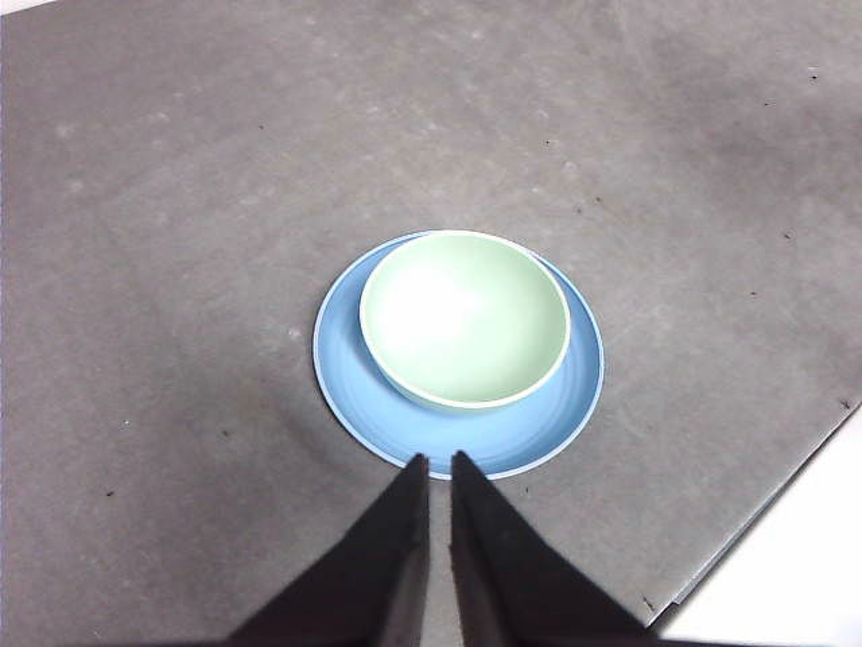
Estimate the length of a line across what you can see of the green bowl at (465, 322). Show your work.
True size ≈ 14.3 cm
Edge pixels: (360, 320), (569, 320)
Apparent size = 569 − 360 = 209 px
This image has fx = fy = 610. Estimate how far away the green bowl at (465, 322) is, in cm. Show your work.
Distance from the camera = focal length × true size / apparent size = 610 × 14.3 / 209 = 41.7 cm
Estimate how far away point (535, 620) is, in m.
0.069
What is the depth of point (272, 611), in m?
0.072
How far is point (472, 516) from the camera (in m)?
0.094
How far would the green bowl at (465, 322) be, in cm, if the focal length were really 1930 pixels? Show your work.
Distance from the camera = focal length × true size / apparent size = 1930 × 14.3 / 209 = 132.1 cm
